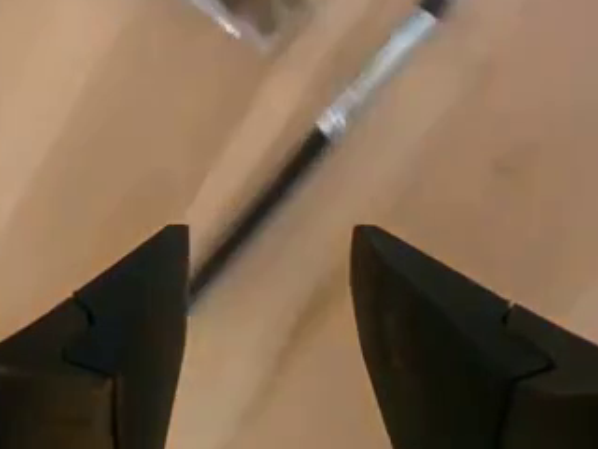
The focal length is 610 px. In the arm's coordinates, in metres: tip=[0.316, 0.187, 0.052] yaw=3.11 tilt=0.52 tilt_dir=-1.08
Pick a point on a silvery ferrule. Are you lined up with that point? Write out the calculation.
Silvery ferrule: pixel (393, 51)
Going straight down, the gripper lands at: (310, 240)
Gap right in the image ≈ 0.022 m
Gap up in the image ≈ 0.048 m
Image right, in the arm's axes = (cos(yaw), sin(yaw)) = (cos(3.11), sin(3.11)) = (-1.000, 0.032)
Image up, in the arm's axes = (-sin(yaw), cos(yaw)) = (-0.032, -1.000)
Move = gap right × image right + gap up × image up = 0.022 × (-1.000, 0.032) + 0.048 × (-0.032, -1.000) = (-0.024, -0.047) m
Target = tip + move = (0.316, 0.187) + (-0.024, -0.047) = (0.292, 0.140) m
Distance to move = √((-0.024)² + (-0.047)²) = 0.053 m
Lined up (within 0.02 m)? 0.053 ≥ 0.02, so no
